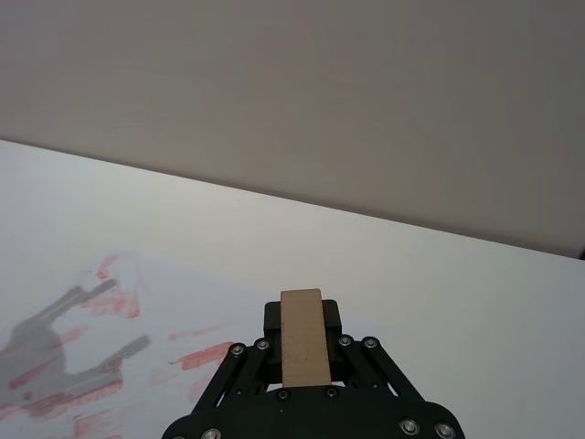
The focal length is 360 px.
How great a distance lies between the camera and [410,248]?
343 mm

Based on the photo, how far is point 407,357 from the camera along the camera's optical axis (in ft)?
0.847

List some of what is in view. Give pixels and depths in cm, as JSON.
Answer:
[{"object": "stamp", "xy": [302, 337], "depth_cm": 14.7}]

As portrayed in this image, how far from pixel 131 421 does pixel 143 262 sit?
158 millimetres

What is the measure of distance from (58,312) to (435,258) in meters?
0.343

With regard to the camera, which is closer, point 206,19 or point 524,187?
point 524,187

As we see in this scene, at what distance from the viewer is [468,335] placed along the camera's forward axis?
26.7cm

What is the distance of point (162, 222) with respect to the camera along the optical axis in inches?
16.09

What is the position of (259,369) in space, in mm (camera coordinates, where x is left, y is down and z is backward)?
(12, 56, -134)

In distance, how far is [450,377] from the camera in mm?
244

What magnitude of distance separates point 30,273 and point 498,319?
17.06 inches

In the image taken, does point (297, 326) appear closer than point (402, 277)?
Yes

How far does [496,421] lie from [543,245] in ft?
0.590

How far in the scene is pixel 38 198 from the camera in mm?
475

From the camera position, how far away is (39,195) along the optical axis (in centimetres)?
48.2

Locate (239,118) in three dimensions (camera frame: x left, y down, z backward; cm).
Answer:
(5.8, -11.3, -40.0)

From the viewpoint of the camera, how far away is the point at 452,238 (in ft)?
1.138

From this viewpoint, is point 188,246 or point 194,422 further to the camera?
point 188,246
